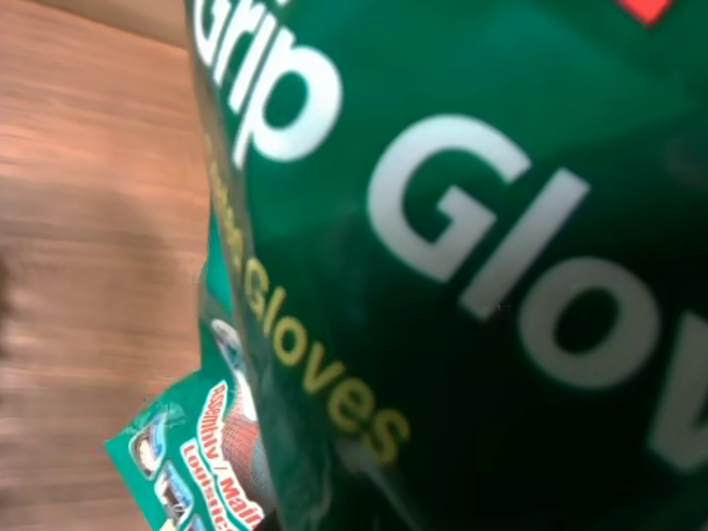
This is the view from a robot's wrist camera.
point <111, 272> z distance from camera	47.0 centimeters
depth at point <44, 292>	44.6 centimeters
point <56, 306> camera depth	44.6 centimeters
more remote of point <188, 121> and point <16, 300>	Point <188, 121>
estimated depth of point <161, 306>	47.7 centimeters
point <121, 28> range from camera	54.6 centimeters
